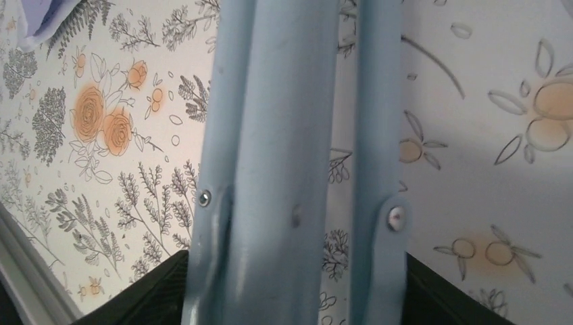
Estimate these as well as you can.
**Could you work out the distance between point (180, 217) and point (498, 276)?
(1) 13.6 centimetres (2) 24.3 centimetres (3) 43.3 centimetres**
1

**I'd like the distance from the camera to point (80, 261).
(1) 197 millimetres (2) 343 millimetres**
1

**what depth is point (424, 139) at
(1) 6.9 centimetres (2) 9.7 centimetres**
2

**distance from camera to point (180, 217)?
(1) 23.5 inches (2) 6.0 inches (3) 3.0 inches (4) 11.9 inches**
2

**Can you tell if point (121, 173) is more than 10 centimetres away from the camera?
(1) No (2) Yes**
2

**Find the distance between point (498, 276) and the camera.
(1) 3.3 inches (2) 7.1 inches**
1

